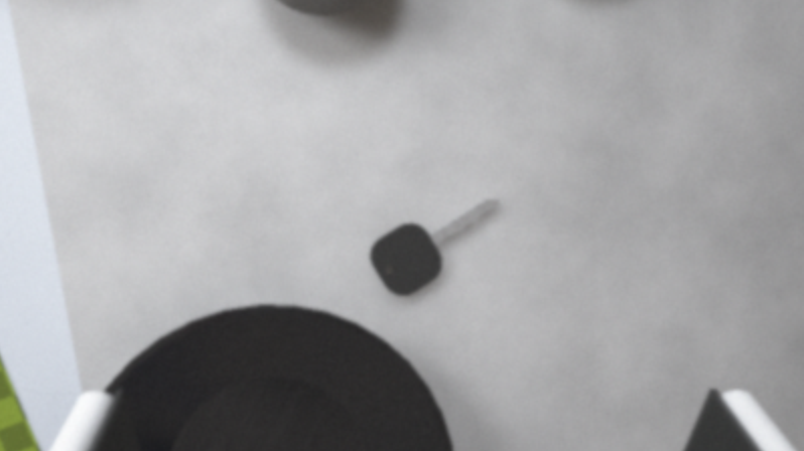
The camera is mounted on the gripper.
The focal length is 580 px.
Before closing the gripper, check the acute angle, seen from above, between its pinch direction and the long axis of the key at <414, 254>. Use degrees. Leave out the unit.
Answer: 31
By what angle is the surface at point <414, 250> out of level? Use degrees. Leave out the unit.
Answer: 0
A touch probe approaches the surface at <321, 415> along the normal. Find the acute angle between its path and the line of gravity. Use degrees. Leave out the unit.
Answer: 0
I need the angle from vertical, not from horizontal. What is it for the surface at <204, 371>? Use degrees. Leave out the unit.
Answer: 59
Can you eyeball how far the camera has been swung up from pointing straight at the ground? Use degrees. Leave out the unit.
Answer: 13
